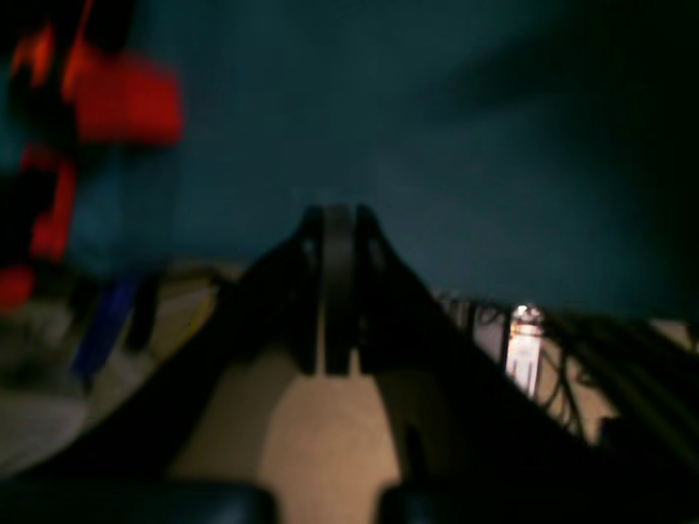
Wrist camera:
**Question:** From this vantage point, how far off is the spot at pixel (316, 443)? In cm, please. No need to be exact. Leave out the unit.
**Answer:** 109

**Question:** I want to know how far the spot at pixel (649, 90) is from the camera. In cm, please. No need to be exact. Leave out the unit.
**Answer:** 14

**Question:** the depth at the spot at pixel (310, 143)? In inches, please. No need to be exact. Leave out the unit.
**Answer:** 7

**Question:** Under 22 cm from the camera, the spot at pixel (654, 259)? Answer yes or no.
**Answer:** yes

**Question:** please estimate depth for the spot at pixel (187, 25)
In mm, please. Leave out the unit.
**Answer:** 182

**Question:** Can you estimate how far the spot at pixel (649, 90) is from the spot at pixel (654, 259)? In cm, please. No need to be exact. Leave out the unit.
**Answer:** 6

